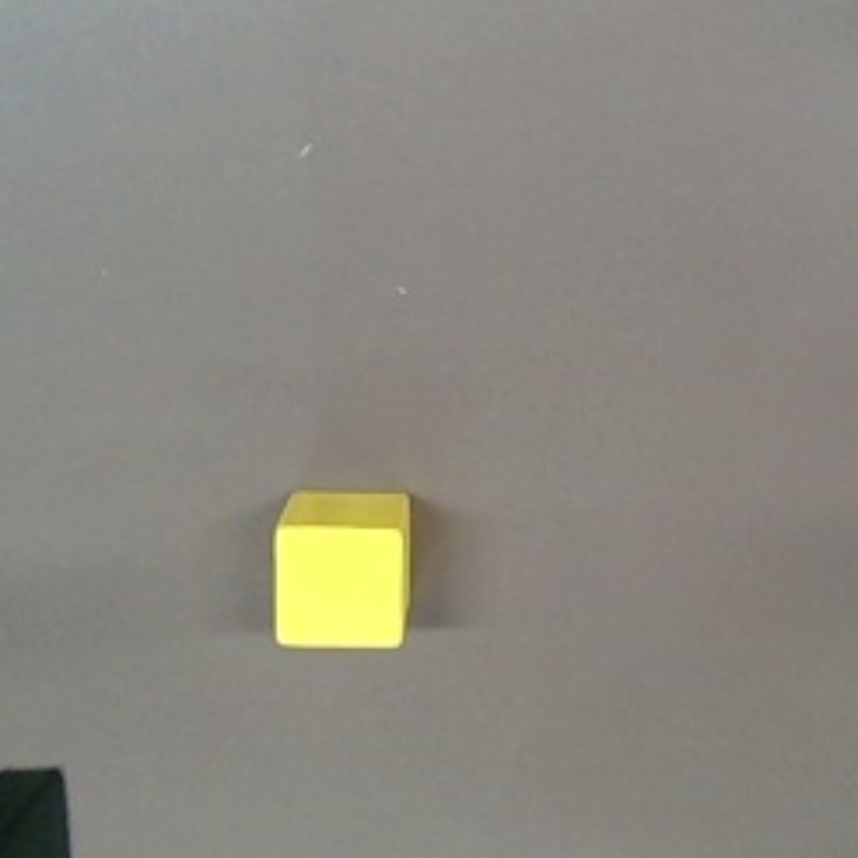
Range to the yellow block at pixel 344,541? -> 0.527m.
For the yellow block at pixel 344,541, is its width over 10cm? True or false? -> False.
